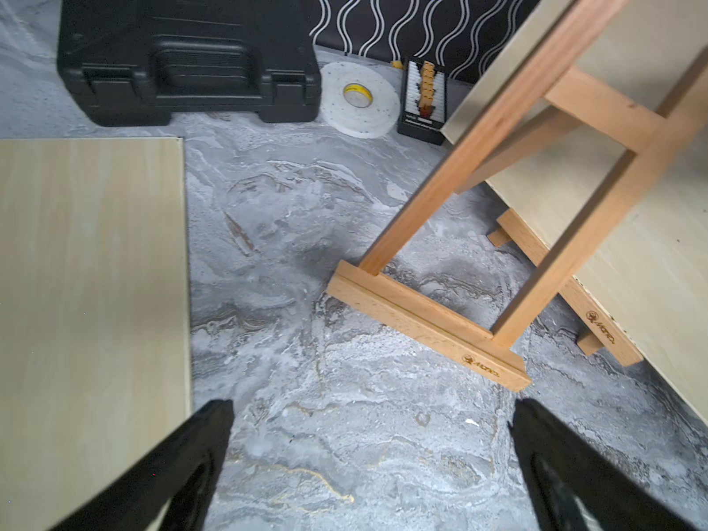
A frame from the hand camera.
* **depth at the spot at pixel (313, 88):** 32.6 cm
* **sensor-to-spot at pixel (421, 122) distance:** 39.5 cm
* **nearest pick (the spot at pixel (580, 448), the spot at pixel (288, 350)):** The spot at pixel (580, 448)
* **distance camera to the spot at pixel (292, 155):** 35.3 cm
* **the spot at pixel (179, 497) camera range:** 8.9 cm
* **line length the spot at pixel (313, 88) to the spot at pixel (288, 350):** 26.1 cm
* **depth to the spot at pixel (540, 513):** 8.1 cm
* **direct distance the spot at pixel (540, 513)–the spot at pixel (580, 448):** 2.9 cm
